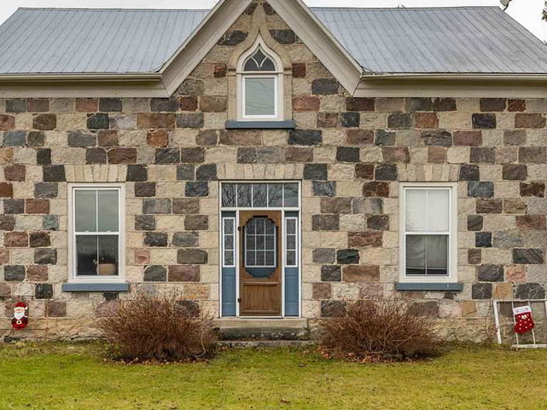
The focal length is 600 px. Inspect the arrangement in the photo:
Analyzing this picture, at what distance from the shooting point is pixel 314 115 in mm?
12309

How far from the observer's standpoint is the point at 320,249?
1204 centimetres

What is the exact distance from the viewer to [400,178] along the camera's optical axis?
1235 centimetres

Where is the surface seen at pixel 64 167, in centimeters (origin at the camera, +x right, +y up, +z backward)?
(-417, 72, -1182)

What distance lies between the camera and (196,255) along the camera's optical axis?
38.8 ft

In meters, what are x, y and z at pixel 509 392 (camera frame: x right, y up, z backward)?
(3.07, -2.48, -7.94)

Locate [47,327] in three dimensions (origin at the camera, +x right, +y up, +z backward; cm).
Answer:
(-453, -246, -1154)

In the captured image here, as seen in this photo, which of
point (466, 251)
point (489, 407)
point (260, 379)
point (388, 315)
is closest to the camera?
point (489, 407)

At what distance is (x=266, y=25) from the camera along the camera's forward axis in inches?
487

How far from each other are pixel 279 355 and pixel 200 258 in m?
2.56

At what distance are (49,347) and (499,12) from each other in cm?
1337

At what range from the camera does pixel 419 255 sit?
40.6ft

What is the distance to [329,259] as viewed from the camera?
39.5 feet

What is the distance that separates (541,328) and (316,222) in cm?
490

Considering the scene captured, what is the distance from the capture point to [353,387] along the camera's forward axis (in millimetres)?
8078

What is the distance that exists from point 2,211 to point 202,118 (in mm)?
4366

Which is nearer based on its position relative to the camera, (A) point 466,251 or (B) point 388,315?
(B) point 388,315

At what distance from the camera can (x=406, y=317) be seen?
414 inches

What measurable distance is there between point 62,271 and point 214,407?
19.9 feet

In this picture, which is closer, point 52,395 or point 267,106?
point 52,395

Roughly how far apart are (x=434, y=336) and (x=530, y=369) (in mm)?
2187

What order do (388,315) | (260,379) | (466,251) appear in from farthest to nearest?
1. (466,251)
2. (388,315)
3. (260,379)

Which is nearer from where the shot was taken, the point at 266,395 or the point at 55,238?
the point at 266,395
